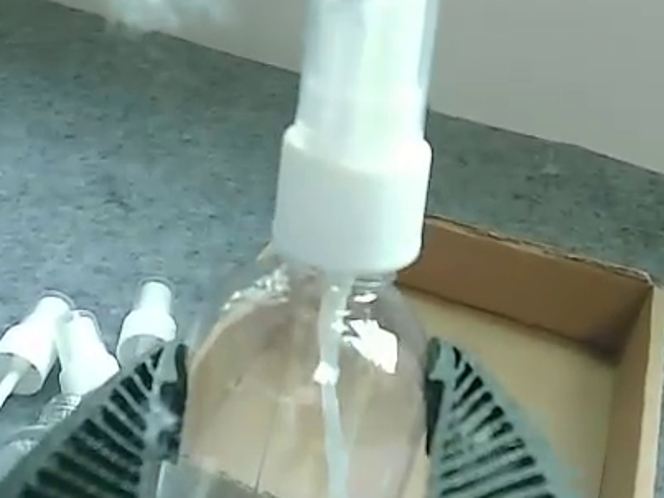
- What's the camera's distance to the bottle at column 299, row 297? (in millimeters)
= 118
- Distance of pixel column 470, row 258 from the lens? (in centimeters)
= 33.0
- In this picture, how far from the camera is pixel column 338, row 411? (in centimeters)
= 11.8
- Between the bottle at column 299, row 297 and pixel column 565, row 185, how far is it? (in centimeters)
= 34.7
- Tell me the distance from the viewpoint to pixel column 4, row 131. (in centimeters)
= 44.6
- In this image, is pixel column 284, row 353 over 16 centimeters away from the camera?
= no
